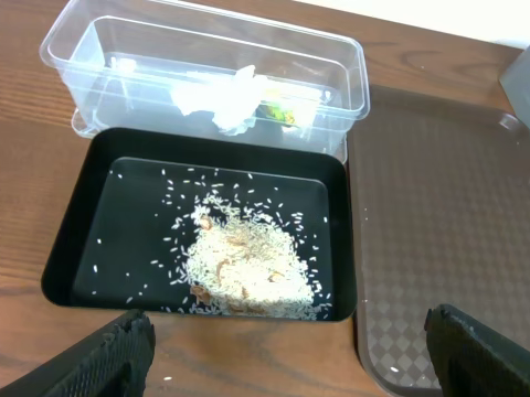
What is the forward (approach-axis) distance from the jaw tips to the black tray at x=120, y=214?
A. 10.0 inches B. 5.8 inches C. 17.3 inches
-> A
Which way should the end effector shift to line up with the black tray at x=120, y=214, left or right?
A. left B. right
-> A
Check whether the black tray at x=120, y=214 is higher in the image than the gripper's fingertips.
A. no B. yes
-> B
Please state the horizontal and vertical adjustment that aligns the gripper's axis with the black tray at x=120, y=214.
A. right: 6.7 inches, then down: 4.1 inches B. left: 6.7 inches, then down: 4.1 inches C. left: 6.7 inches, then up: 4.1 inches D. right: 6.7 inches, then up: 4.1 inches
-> B
